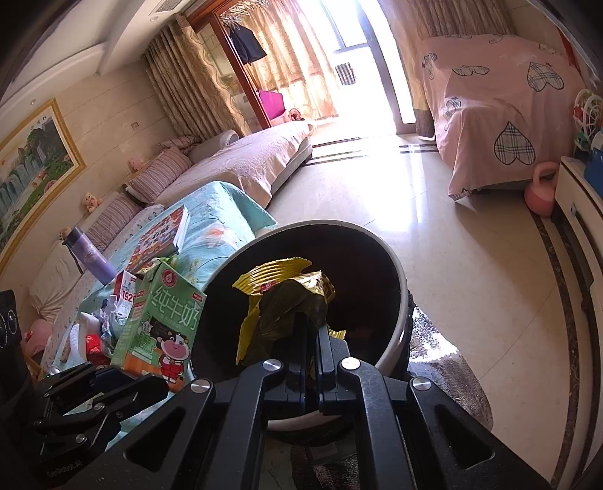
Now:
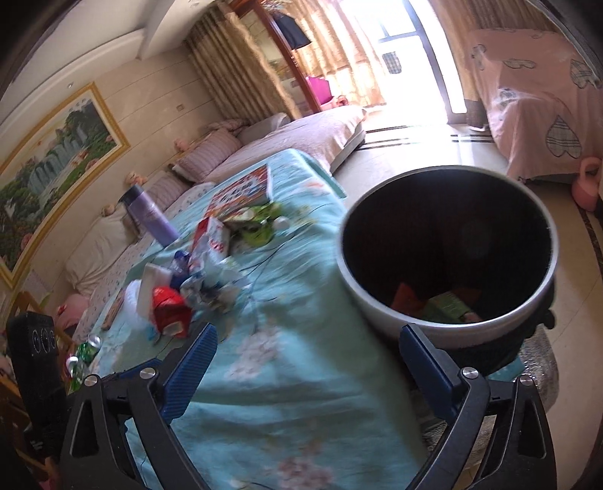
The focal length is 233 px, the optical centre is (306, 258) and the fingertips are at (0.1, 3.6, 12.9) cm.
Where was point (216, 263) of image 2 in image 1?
[121, 321]
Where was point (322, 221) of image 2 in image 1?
[201, 280]
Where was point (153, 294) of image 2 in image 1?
[86, 340]
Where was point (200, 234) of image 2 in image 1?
[119, 286]
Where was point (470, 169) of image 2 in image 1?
[342, 223]
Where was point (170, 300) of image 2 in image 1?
[96, 348]
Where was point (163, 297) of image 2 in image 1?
[92, 345]
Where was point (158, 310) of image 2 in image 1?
[90, 355]
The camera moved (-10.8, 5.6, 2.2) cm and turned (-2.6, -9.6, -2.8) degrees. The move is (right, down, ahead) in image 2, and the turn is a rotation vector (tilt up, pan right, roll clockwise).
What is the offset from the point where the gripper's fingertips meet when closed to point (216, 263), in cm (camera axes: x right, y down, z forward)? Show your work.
In image 1: (121, 321)
Lens distortion: too large to triangulate
Estimated depth ≈ 24.2 cm
Right of the camera ≈ -9.8 cm
Down from the camera ≈ 0.5 cm
Offset = (right, down, depth) - fingertips = (-9.8, 0.5, 24.2) - (0.1, 3.6, 12.9) = (-9.9, -3.1, 11.3) cm
Between the fingers? no
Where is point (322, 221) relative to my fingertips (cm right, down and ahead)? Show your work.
In image 1: (201, 280)
Lens distortion: too large to triangulate
Estimated depth ≈ 28.4 cm
Right of the camera = (x - centre x) × depth / focal length = (322 - 306) × 28.4 / 233 = 2.0 cm
Down from the camera = (y - centre y) × depth / focal length = (221 - 258) × 28.4 / 233 = -4.5 cm
Offset = (right, down, depth) - fingertips = (2.0, -4.5, 28.4) - (0.1, 3.6, 12.9) = (1.9, -8.1, 15.5) cm
Between the fingers? no
